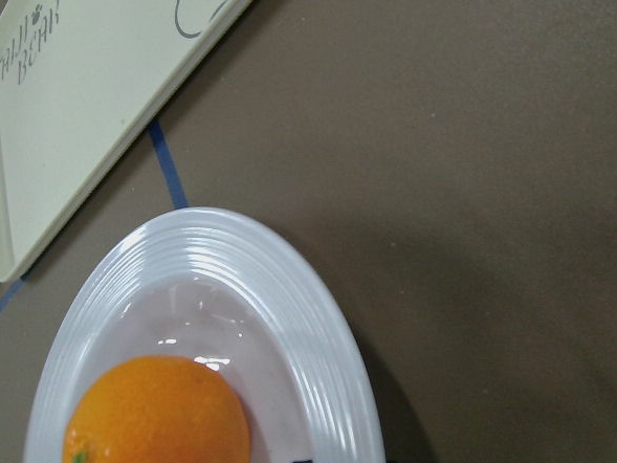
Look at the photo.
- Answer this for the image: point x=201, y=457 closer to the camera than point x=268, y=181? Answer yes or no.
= Yes.
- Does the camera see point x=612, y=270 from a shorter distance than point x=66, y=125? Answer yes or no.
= Yes.
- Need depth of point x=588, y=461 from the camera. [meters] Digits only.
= 0.13
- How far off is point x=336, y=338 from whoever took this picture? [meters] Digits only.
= 0.15
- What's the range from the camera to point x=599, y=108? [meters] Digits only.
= 0.14
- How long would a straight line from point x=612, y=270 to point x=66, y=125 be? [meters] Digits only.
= 0.36
